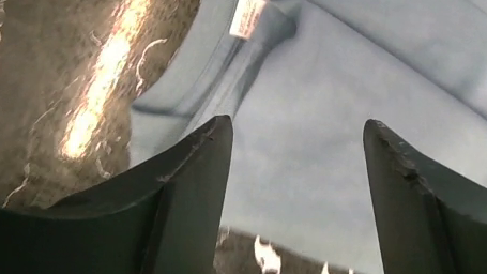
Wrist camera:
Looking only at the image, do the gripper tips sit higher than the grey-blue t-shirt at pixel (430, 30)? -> Nope
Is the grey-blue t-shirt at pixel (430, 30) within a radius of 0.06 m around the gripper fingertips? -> Nope
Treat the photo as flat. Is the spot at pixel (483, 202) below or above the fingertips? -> Below
